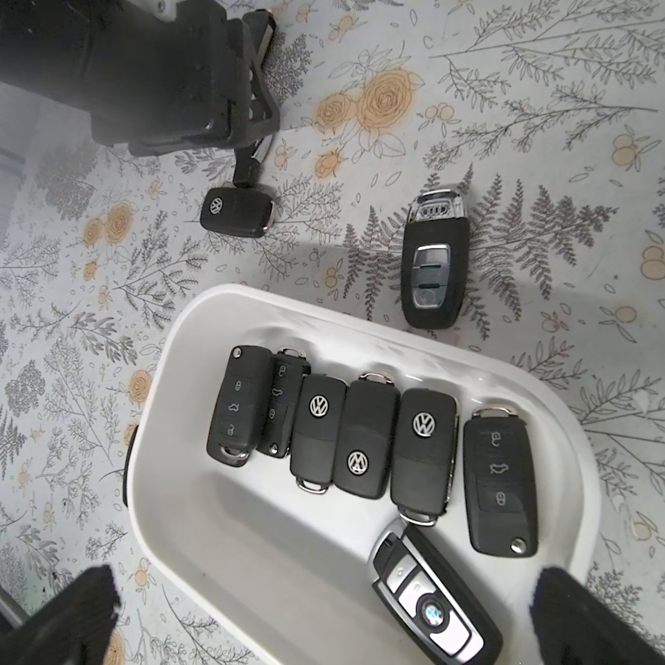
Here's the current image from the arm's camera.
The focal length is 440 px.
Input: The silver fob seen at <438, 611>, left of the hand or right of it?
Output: right
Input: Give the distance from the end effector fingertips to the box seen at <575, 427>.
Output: approximately 12.1 centimetres
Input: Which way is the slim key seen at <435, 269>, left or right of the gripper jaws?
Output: right
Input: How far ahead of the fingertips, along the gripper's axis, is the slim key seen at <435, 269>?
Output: approximately 18.4 centimetres
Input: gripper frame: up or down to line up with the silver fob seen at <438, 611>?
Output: down
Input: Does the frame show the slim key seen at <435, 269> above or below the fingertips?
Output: above
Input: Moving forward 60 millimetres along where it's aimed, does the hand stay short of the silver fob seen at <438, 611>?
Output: yes
